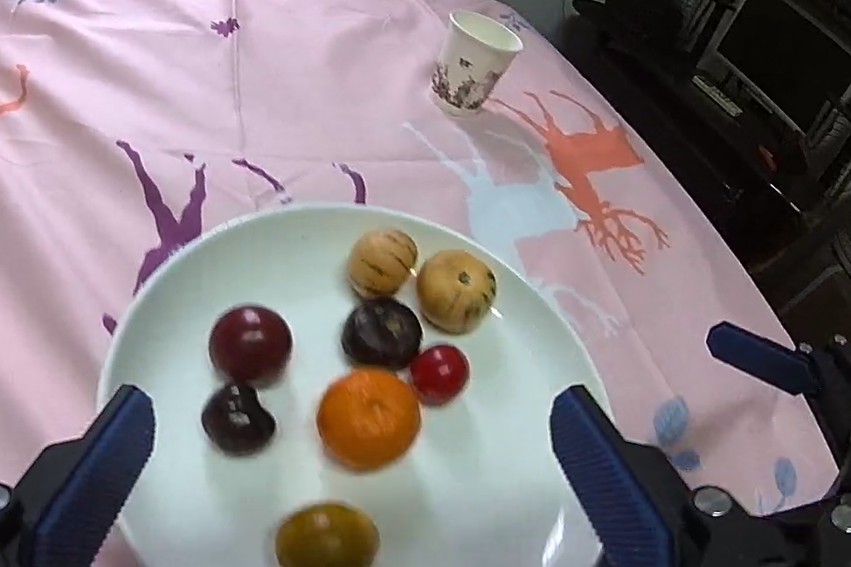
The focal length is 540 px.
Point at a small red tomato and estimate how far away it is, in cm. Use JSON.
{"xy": [440, 373], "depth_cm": 25.6}
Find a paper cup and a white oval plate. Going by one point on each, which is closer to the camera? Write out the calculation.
Paper cup: at (473, 73), depth ≈ 45.0 cm
White oval plate: at (176, 351), depth ≈ 24.7 cm
Compare the depths: 24.7 < 45.0
Answer: white oval plate
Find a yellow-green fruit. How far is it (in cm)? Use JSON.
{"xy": [327, 545], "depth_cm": 17.8}
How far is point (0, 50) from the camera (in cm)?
39.4
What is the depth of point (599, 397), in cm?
26.4
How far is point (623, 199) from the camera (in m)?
0.442
